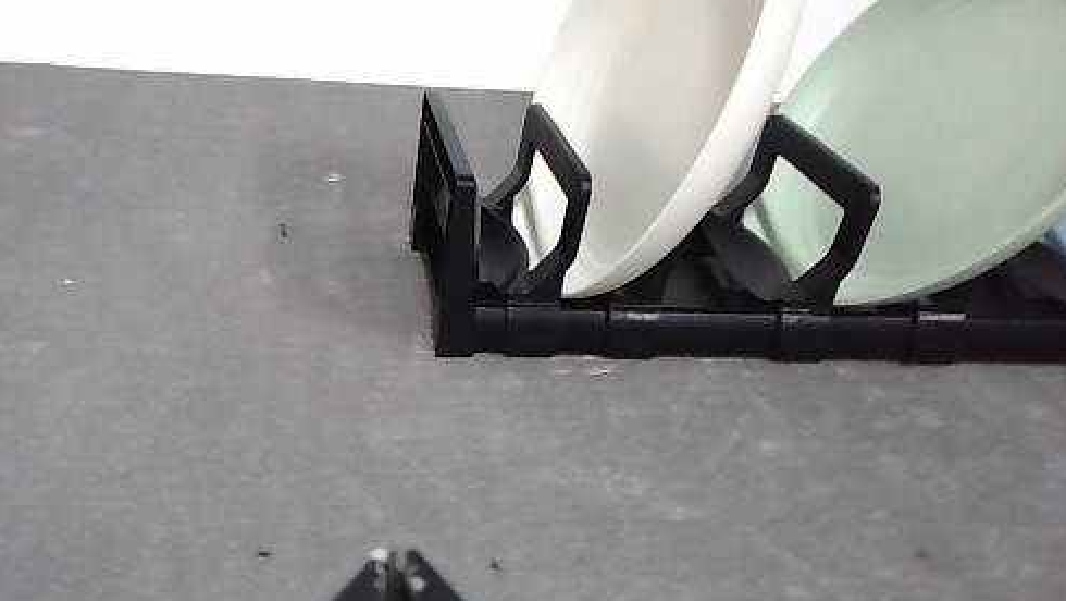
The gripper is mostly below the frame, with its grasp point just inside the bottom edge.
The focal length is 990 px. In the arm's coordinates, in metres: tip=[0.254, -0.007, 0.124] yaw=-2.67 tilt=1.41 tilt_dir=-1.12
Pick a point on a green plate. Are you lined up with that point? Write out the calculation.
Green plate: at (947, 109)
Spot straight below the gripper: below the picture
Offset right in the picture ≈ 0.261 m
Offset up in the picture ≈ 0.364 m
Picture right, in the arm's axes = (cos(yaw), sin(yaw)) = (cos(-2.67), sin(-2.67)) = (-0.891, -0.454)
Picture up, in the arm's axes = (-sin(yaw), cos(yaw)) = (0.454, -0.891)
Move = offset right × picture right + offset up × picture up = 0.261 × (-0.891, -0.454) + 0.364 × (0.454, -0.891) = (-0.067, -0.443) m
New position = tip + move = (0.254, -0.007) + (-0.067, -0.443) = (0.187, -0.450) m
Distance to move = √((-0.067)² + (-0.443)²) = 0.448 m
Lined up (within 0.02 m)? 0.448 ≥ 0.02, so no
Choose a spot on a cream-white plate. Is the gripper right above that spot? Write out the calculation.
Cream-white plate: at (675, 68)
Spot straight below the gripper: below the picture
Offset right in the picture ≈ 0.122 m
Offset up in the picture ≈ 0.338 m
Picture right, in the arm's axes = (cos(yaw), sin(yaw)) = (cos(-2.67), sin(-2.67)) = (-0.891, -0.454)
Picture up, in the arm's axes = (-sin(yaw), cos(yaw)) = (0.454, -0.891)
Move = offset right × picture right + offset up × picture up = 0.122 × (-0.891, -0.454) + 0.338 × (0.454, -0.891) = (0.045, -0.357) m
New position = tip + move = (0.254, -0.007) + (0.045, -0.357) = (0.299, -0.364) m
Distance to move = √(0.045² + (-0.357)²) = 0.360 m
Lined up (within 0.02 m)? 0.360 ≥ 0.02, so no
